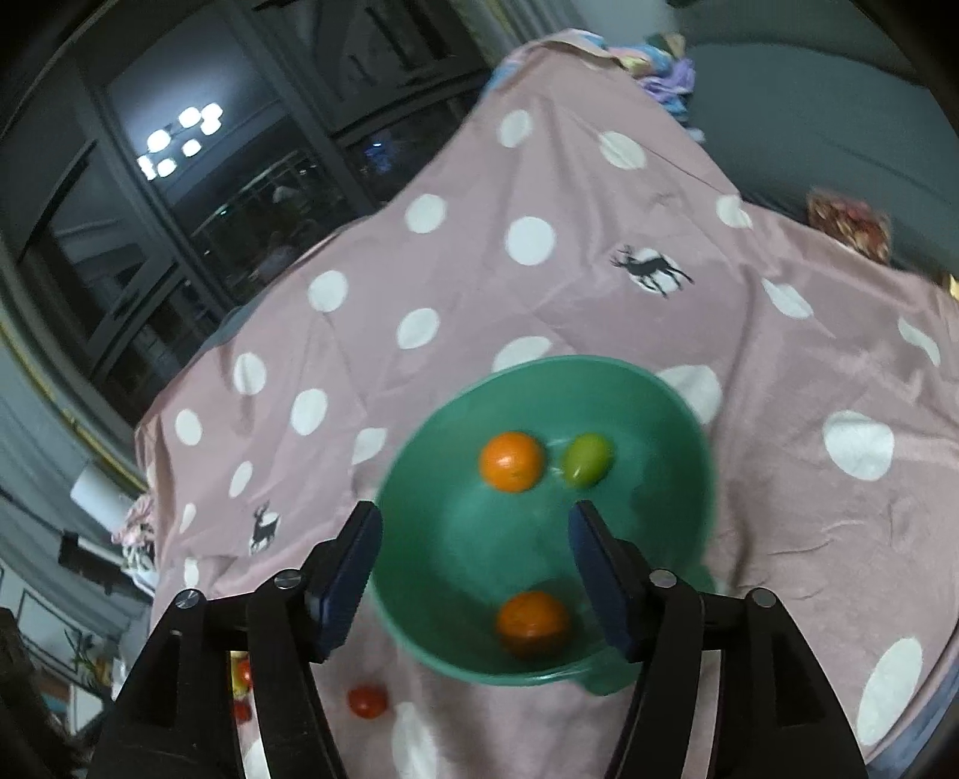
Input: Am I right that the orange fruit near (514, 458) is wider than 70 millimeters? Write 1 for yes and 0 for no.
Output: 0
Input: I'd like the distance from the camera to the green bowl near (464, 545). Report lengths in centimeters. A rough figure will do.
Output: 27
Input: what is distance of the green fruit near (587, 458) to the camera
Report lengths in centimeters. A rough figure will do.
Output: 24
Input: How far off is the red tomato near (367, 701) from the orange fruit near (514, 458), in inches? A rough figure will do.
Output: 8
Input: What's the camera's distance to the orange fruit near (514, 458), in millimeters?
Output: 261
